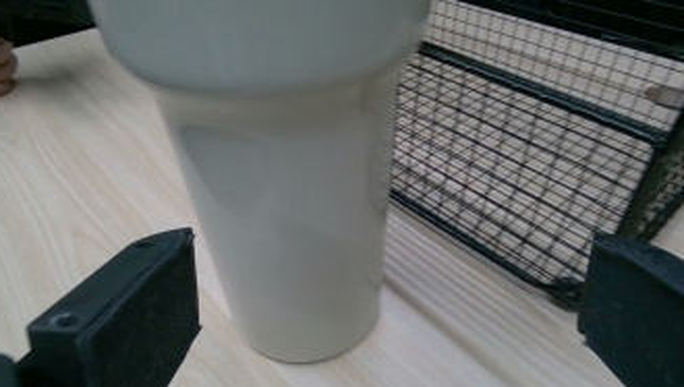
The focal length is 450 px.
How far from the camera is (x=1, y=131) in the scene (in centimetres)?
37.4

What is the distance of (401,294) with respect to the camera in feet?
0.78

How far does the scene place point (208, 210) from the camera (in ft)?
0.50

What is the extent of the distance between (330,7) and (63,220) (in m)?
0.26

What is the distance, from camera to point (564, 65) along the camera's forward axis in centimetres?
44.7

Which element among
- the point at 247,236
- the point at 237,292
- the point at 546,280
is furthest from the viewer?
the point at 546,280

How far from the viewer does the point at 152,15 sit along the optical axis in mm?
101

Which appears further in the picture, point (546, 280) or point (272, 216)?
point (546, 280)

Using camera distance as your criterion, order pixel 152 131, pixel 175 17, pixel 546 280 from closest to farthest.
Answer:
pixel 175 17, pixel 546 280, pixel 152 131

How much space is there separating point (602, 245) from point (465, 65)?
0.14 metres

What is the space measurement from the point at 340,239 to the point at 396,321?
84 millimetres

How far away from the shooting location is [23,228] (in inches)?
11.11

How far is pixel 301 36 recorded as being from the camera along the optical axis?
103 mm

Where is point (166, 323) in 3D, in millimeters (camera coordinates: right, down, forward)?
(-31, 23, 78)

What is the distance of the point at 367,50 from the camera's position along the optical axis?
11.3cm

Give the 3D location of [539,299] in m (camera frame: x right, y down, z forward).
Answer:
(0.103, 0.055, 0.232)

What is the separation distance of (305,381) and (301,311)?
0.138 ft

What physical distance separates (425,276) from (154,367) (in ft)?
0.62

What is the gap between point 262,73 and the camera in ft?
0.35

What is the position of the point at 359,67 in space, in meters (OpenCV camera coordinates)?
(0.004, -0.032, 0.115)

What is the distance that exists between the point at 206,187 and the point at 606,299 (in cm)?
11.3

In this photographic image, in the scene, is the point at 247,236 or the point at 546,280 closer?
the point at 247,236
